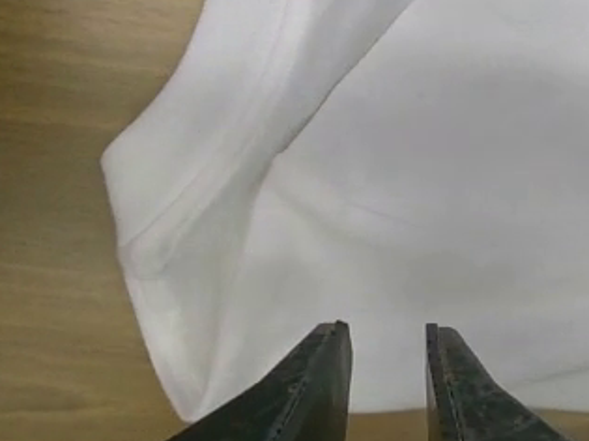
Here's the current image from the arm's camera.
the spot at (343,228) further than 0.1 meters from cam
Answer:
yes
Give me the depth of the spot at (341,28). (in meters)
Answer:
0.202 meters
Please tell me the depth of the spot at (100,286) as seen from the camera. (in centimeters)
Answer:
21.9 centimeters
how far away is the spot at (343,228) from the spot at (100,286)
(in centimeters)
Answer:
7.1 centimeters
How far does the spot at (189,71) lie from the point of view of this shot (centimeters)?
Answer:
20.5 centimeters
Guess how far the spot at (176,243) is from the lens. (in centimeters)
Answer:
21.1 centimeters
